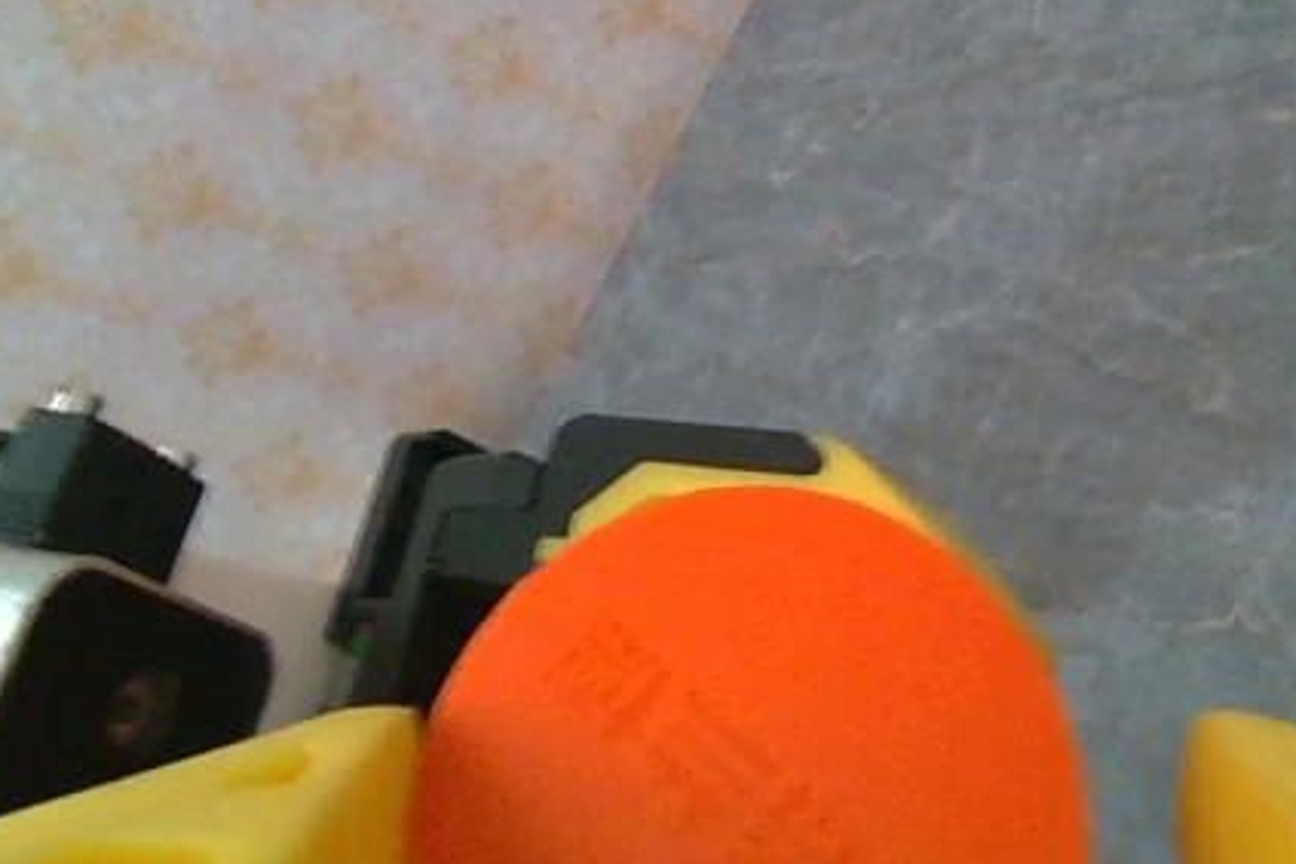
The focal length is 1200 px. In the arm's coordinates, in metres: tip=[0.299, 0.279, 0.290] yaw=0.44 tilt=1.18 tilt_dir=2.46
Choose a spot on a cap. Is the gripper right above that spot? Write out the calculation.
Cap: at (749, 773)
Spot straight below the gripper: (810, 768)
Gap right in the image ≈ 0.003 m
Gap up in the image ≈ -0.001 m
Image right, in the arm's axes = (cos(yaw), sin(yaw)) = (cos(0.44), sin(0.44)) = (0.905, 0.426)
Image up, in the arm's axes = (-sin(yaw), cos(yaw)) = (-0.426, 0.905)
Move = gap right · image right + gap up · image up = 0.003 · (0.905, 0.426) + (-0.001) · (-0.426, 0.905) = (0.003, 0.000) m
Goal = tip + move = (0.299, 0.279) + (0.003, 0.000) = (0.302, 0.279) m
Distance to move = √(0.003² + 0.000²) = 0.003 m
Lined up (within 0.02 m)? 0.003 < 0.02, so yes
